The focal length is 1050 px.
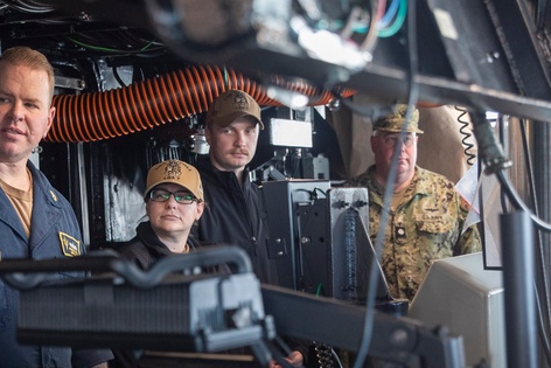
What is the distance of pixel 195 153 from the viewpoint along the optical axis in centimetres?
577

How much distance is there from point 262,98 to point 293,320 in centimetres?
414

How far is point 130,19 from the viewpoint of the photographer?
47.9 inches

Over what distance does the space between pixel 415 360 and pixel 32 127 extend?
2245 mm

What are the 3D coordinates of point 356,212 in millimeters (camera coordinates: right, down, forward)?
(293, 101, 3788)

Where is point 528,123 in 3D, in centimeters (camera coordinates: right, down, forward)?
(59, -14, 243)

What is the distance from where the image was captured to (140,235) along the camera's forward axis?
3930 millimetres

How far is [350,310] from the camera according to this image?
1.32 meters

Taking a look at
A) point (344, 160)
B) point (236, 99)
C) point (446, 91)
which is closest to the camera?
point (446, 91)

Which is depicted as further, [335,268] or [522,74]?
[335,268]

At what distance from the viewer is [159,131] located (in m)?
5.69

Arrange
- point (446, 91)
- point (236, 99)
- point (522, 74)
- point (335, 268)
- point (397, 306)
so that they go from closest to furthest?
point (446, 91) < point (522, 74) < point (397, 306) < point (335, 268) < point (236, 99)

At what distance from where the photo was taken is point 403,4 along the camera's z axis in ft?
4.17

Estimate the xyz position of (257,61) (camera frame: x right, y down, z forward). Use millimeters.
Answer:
(-17, -122, 1067)

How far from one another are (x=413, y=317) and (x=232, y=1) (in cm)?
124

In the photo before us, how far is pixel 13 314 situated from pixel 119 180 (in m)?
2.60

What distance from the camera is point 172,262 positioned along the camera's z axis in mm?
1250

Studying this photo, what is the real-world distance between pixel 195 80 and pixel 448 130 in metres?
2.28

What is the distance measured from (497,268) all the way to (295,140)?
417cm

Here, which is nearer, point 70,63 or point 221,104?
point 221,104

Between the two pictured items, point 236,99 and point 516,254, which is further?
point 236,99

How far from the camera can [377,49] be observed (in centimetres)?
123

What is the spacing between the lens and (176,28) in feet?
3.24
